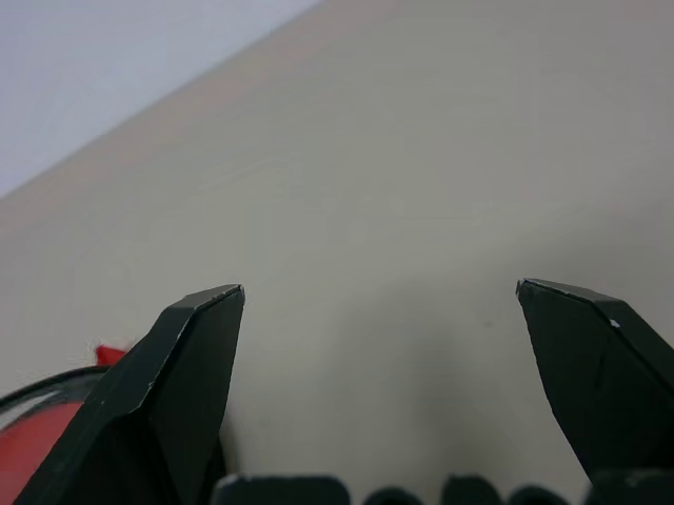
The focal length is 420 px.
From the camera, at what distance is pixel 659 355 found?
0.06 meters

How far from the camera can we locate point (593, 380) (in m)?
0.07

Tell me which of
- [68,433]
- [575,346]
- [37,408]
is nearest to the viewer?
[68,433]

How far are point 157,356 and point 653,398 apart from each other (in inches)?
2.96

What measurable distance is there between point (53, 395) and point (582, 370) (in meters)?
0.23

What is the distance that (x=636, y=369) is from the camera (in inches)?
2.51

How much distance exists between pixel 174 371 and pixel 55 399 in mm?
183

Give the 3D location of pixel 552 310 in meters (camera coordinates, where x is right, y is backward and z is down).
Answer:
(0.046, -0.087, 0.012)

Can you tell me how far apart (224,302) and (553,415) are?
0.07m

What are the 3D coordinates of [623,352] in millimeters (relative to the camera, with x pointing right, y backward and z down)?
(47, -66, 16)

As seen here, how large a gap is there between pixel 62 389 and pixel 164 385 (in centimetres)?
18.6

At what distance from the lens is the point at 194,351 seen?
0.07 metres

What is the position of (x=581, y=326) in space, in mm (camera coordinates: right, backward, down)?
(47, -77, 14)

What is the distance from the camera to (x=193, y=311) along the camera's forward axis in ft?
0.24

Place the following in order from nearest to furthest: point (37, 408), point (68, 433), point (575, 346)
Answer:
point (68, 433) → point (575, 346) → point (37, 408)

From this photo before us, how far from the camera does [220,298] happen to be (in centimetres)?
8.7

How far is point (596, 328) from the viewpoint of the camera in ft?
0.24

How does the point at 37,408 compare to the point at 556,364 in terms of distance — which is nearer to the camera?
the point at 556,364

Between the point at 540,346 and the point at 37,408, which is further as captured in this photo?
the point at 37,408

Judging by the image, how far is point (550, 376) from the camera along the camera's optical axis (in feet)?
0.28

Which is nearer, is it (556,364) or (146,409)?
(146,409)

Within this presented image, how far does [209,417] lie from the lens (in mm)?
74
